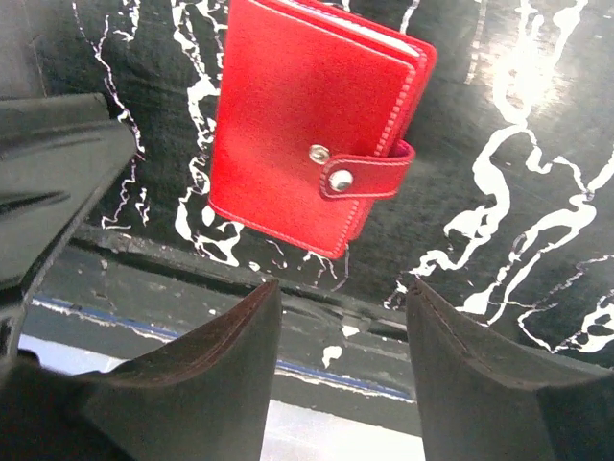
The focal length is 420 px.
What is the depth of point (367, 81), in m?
0.152
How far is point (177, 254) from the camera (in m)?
0.263
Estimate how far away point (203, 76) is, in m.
0.181
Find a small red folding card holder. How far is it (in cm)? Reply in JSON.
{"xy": [325, 74], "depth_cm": 15.4}
